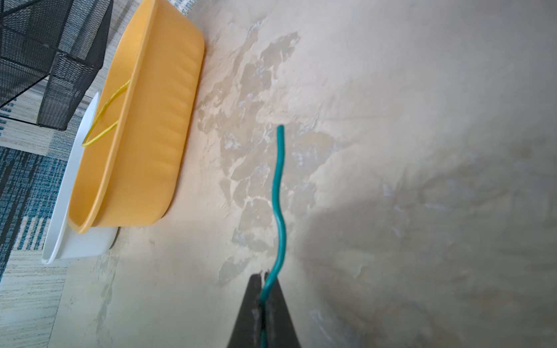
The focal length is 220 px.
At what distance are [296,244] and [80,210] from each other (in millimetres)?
271

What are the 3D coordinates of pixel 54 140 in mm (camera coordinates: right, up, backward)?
(-593, 82, -546)

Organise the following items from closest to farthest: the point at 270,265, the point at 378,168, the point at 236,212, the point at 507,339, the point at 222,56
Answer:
1. the point at 507,339
2. the point at 378,168
3. the point at 270,265
4. the point at 236,212
5. the point at 222,56

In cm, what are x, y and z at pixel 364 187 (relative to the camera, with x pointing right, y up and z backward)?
(3.9, -0.5, -10.6)

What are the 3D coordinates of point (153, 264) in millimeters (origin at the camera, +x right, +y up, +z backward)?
(-126, -85, -220)

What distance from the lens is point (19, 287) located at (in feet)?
1.550

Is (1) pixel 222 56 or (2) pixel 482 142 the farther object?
(1) pixel 222 56

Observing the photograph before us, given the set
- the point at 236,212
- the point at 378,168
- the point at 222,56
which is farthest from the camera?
the point at 222,56

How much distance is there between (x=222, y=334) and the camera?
14.3 centimetres

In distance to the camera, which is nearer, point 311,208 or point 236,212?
point 311,208

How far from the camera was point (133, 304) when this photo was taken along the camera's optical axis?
0.232 metres

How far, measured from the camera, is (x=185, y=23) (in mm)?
226

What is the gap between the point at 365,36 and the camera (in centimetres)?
12.1

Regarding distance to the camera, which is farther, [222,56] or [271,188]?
[222,56]

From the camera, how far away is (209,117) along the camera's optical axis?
0.212 metres

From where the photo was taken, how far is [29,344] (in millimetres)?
476

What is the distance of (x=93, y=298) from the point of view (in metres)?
0.320

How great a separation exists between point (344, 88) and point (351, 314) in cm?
10.2

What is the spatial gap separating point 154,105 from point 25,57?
1.709ft

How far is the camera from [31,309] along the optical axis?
1.584 ft

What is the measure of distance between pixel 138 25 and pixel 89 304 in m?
0.383

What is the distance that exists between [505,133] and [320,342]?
104 millimetres
